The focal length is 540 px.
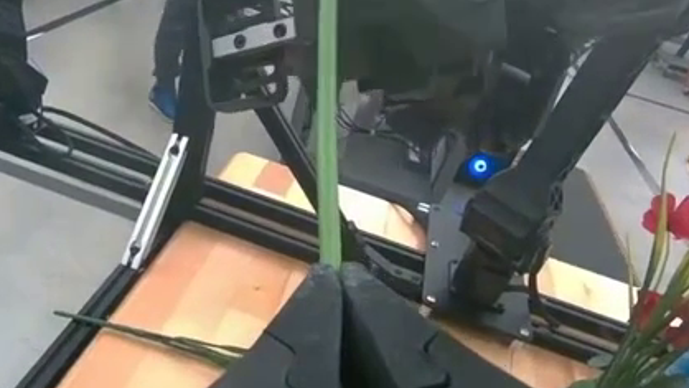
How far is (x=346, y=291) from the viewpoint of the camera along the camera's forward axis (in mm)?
96

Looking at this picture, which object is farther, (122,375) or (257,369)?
(122,375)

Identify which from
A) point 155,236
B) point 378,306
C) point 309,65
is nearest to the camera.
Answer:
point 378,306

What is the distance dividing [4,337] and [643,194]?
3137 mm

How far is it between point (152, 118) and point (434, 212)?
1880 millimetres

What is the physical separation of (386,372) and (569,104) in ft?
1.633

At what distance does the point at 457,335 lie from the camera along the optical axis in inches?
23.22

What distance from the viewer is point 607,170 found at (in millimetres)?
3248

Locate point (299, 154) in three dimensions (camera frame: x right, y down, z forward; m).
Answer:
(-0.048, -0.041, 0.552)

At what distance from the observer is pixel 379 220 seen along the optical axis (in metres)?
0.717

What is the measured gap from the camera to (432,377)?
0.067 metres

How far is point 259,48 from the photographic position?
0.226 meters

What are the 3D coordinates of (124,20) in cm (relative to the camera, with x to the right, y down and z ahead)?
(-132.2, -104.2, 310.3)

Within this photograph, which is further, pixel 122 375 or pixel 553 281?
pixel 553 281

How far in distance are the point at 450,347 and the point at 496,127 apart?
0.941 ft

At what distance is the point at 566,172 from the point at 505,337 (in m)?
0.190

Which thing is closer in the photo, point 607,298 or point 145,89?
point 607,298

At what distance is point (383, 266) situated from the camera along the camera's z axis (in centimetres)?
61.3

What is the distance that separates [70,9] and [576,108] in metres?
3.222

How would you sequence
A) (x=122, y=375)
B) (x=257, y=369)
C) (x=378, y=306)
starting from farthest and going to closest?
1. (x=122, y=375)
2. (x=378, y=306)
3. (x=257, y=369)

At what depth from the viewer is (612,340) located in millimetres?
642

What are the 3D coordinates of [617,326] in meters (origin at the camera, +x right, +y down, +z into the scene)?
(0.314, 0.154, 0.657)

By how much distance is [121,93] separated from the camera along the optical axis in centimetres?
240.5
